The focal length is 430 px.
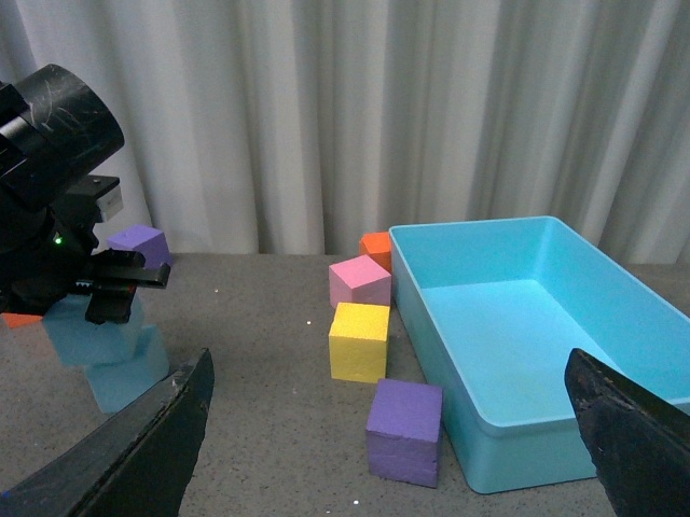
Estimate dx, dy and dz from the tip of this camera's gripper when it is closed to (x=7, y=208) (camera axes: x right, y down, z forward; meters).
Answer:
(-0.200, -0.054, 0.141)

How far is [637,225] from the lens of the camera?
0.699 m

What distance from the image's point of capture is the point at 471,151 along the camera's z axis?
62.9cm

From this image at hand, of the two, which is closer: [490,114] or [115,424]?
[115,424]

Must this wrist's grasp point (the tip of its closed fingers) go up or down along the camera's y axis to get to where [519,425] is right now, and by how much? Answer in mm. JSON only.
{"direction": "down", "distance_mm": 91}

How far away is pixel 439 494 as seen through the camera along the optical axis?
353 mm

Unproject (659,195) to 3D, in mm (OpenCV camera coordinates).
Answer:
(486, -106, 659)

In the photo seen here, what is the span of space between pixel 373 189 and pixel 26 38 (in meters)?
0.515

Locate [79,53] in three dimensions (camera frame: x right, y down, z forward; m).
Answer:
(-0.346, -0.274, 0.552)

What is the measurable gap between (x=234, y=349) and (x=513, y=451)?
32.5 centimetres

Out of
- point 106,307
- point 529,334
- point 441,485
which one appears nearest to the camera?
point 106,307

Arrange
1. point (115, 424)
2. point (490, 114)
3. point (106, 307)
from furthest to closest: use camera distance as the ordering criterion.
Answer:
1. point (490, 114)
2. point (106, 307)
3. point (115, 424)

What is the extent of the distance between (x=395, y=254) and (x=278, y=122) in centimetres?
25.7

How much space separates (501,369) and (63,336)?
1.427 feet

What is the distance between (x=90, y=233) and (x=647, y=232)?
2.531ft

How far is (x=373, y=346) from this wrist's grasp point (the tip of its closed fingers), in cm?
33.5

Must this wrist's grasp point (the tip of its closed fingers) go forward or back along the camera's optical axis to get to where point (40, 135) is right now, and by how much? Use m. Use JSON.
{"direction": "forward", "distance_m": 0.135}

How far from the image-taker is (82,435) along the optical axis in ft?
1.342

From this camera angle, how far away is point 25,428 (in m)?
0.418

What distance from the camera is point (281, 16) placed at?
53.9cm

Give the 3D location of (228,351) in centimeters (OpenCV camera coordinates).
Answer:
(-14.0, 10.5, 51.0)

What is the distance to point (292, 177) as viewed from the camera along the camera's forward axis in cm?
65.1

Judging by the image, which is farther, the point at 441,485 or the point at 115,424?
the point at 441,485

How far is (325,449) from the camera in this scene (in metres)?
0.391

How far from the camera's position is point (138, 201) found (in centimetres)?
67.3

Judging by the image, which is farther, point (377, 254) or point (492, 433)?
point (377, 254)

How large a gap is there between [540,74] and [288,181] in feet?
1.296
